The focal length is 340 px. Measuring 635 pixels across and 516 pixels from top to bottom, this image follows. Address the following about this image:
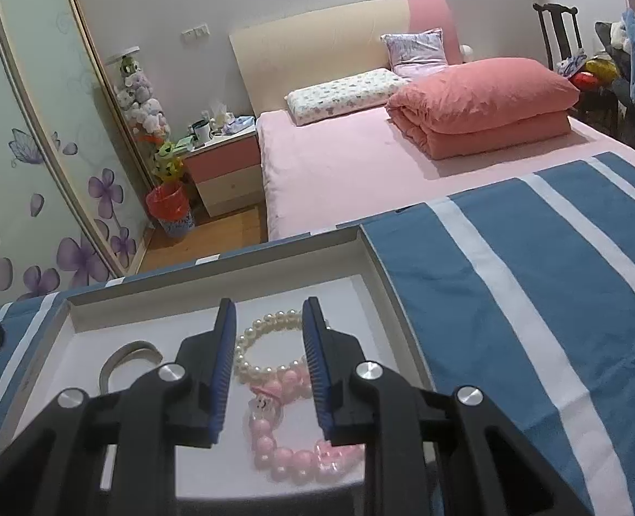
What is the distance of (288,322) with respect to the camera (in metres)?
0.255

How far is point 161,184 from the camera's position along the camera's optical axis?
189.3cm

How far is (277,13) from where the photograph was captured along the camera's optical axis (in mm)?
1627

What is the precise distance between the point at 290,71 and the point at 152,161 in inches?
41.09

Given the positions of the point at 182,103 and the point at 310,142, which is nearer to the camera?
the point at 310,142

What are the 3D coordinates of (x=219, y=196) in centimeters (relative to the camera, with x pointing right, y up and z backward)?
(-57.7, 36.6, -191.4)

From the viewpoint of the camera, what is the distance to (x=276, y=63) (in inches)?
68.97

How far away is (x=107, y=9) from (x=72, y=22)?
0.247 m

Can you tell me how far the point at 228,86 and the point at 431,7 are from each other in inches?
57.18

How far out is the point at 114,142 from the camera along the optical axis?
170.6cm

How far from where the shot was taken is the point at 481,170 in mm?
944

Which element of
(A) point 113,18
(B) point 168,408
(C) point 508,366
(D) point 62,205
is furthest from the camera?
(A) point 113,18

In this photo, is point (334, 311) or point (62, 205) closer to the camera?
point (334, 311)

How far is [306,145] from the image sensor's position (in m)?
1.381

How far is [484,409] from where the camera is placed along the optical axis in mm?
68

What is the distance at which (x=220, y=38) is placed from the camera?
1657mm

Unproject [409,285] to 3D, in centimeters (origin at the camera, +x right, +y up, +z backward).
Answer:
(7.4, -2.3, -26.4)

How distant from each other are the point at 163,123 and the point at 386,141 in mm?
1356

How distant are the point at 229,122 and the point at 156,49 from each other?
2.282 ft

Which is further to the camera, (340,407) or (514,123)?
(514,123)

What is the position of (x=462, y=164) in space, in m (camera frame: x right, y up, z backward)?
(0.480, 0.288, -0.991)

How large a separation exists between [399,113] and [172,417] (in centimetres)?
144.7

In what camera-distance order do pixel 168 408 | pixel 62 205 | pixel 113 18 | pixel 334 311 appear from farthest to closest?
1. pixel 113 18
2. pixel 62 205
3. pixel 334 311
4. pixel 168 408
